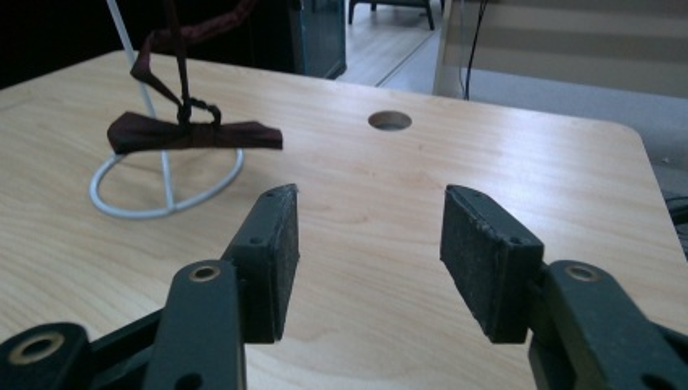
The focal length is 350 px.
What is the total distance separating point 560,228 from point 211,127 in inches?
10.53

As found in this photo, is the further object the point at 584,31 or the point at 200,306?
the point at 584,31

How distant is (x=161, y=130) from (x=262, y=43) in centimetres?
142.1

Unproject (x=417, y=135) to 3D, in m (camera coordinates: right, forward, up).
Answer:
(0.079, 0.370, 0.063)

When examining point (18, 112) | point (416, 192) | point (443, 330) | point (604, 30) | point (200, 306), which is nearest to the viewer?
point (200, 306)

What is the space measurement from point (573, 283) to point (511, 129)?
1.155ft

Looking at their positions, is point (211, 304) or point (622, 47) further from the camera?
point (622, 47)

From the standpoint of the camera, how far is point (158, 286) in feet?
0.758

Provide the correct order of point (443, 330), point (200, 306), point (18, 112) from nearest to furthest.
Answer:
point (200, 306)
point (443, 330)
point (18, 112)

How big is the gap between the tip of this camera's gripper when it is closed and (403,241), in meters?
0.150

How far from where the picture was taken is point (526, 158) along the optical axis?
33.3 centimetres

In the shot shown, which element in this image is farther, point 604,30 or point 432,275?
point 604,30

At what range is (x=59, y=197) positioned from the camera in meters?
0.308

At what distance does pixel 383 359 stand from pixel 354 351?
0.64 inches

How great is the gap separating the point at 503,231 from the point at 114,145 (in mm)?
257

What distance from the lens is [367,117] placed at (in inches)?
15.84

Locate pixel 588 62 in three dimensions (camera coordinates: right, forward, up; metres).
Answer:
(0.848, 1.204, 0.459)

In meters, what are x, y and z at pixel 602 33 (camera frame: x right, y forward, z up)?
(0.850, 1.140, 0.530)

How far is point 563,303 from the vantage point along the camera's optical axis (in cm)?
6.2

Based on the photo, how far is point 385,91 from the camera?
45.7cm

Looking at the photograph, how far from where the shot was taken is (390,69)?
7.595 feet

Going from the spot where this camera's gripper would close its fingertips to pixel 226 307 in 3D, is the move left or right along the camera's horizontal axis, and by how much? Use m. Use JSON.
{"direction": "left", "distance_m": 0.029}

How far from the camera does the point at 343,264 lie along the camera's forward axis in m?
0.241

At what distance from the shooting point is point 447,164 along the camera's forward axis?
0.327m

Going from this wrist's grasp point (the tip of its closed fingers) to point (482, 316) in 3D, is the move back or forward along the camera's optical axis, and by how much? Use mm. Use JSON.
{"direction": "back", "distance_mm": 31}

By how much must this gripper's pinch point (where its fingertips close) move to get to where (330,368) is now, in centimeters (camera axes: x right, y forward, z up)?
(-1.6, 7.5, -8.4)

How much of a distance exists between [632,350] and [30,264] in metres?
0.333
